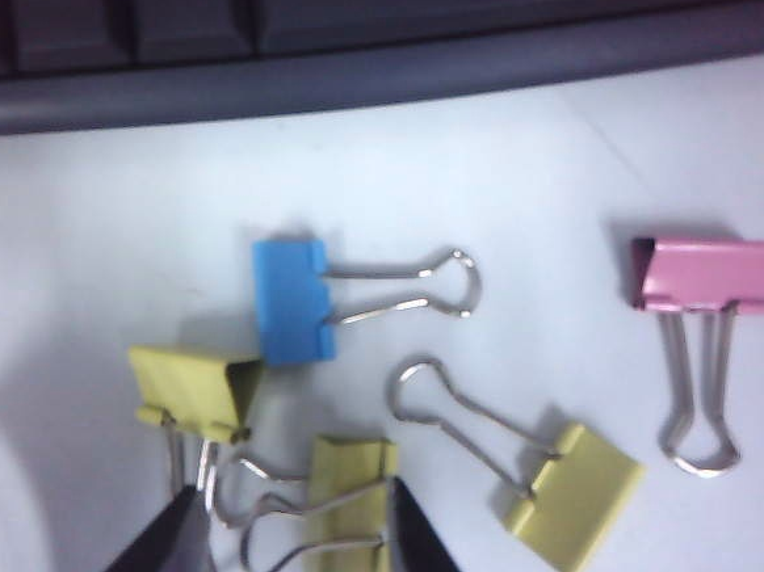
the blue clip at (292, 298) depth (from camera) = 12 centimeters.
